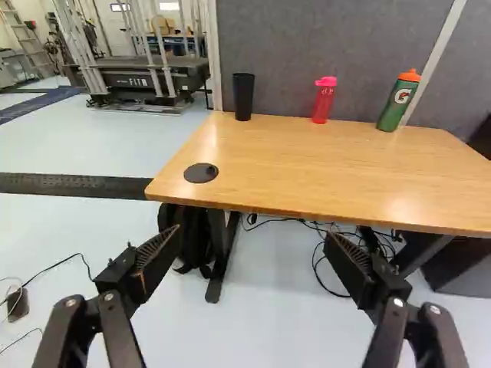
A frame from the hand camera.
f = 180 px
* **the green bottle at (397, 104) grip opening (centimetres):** 7.2
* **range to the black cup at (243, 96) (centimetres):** 70.2
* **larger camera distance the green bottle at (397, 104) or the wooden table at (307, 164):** green bottle
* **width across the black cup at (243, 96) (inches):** 3.0
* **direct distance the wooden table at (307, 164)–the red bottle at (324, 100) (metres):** 0.352
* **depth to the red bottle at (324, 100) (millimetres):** 720
